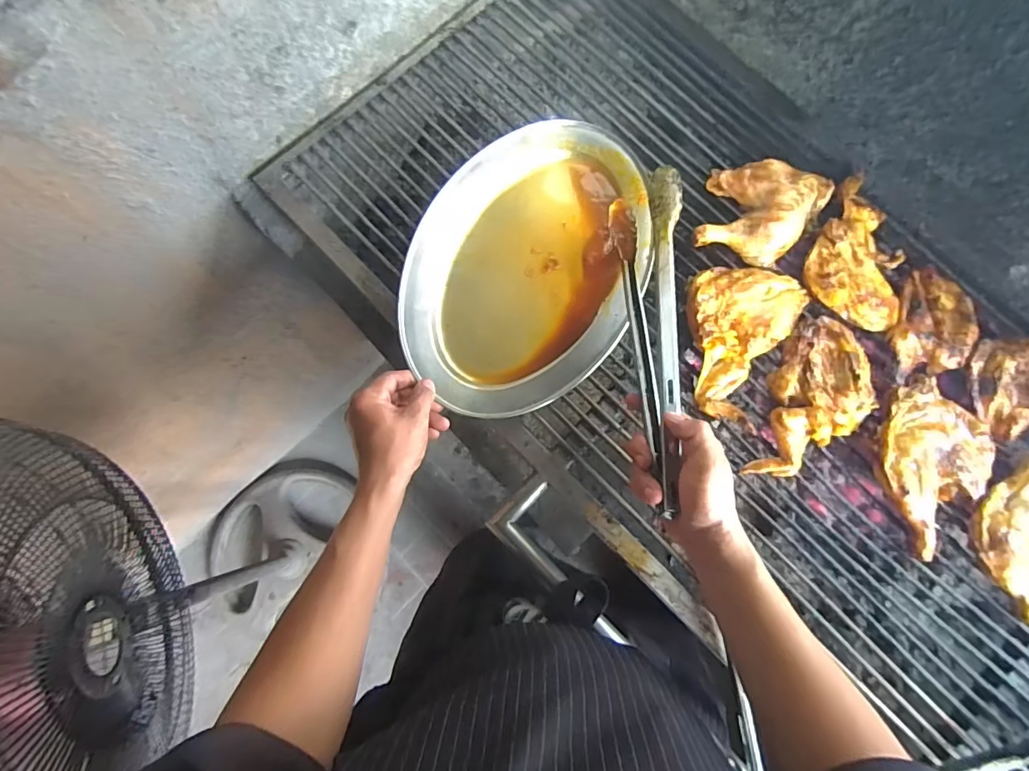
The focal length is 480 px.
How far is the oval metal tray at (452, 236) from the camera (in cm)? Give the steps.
Endpoints: (524, 125), (524, 414)
Real size ≈ 33.8 cm
Size in pixels = 414 - 125 = 289 px
Depth = focal length * real size / size in pixels = 480 * 33.8 / 289 = 56.1 cm
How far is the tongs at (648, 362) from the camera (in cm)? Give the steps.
Endpoints: (666, 165), (662, 516)
Real size ≈ 35.0 cm
Size in pixels = sqrt((666 - 662)^2 + (516 - 165)^2) = 351 px
Depth = focal length * real size / size in pixels = 480 * 35.0 / 351 = 47.9 cm
